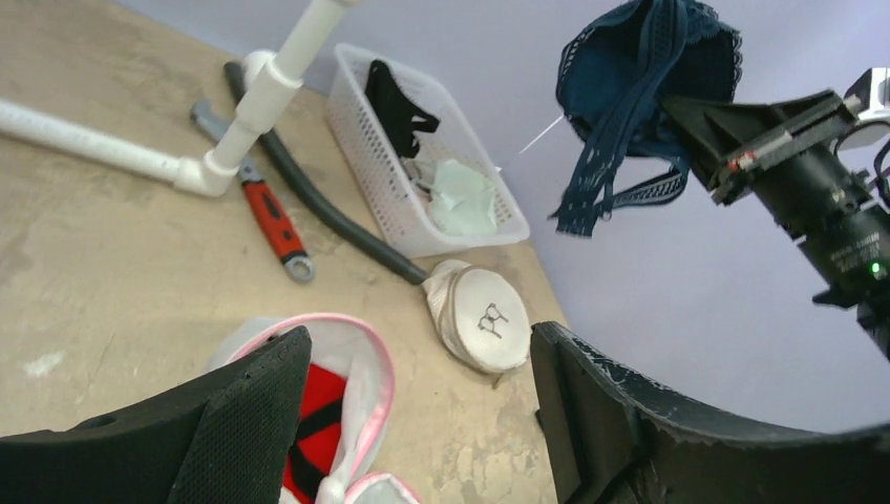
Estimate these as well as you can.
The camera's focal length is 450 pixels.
the white basket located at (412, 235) forward offset from the fingertips along the gripper's axis: 33 cm
the white basket left-right relation to gripper: left
the black hose lateral side vs the fingertips: left
the black hose depth from viewpoint: 58 cm
